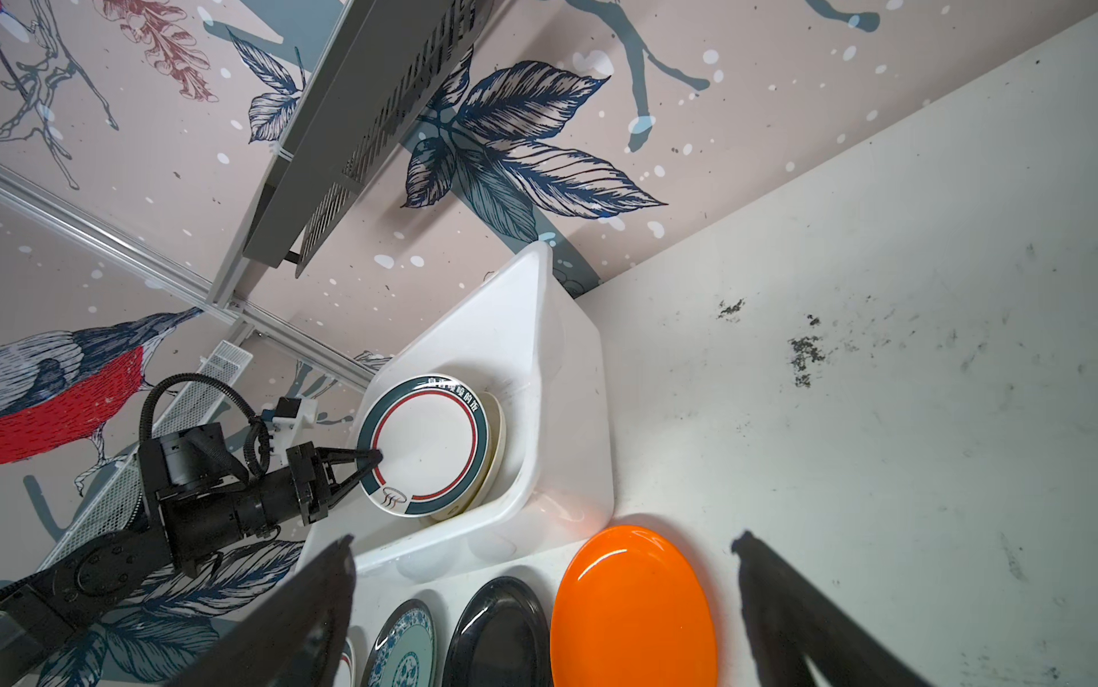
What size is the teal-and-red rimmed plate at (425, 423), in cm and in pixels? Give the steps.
Real span ≈ 17.8 cm
Opposite edges: (416, 376), (431, 513)
Span in the image = √((431 - 416)² + (513 - 376)²) = 138 px
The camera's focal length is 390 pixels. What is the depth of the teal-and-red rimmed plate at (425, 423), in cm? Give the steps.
Distance from the camera = focal length × real span / span in the image = 390 × 17.8 / 138 = 50.3 cm
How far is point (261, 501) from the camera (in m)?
0.428
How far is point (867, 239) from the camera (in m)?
0.344
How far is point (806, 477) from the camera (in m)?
0.287
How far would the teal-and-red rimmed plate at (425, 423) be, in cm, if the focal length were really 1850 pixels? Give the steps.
Distance from the camera = focal length × real span / span in the image = 1850 × 17.8 / 138 = 238.6 cm
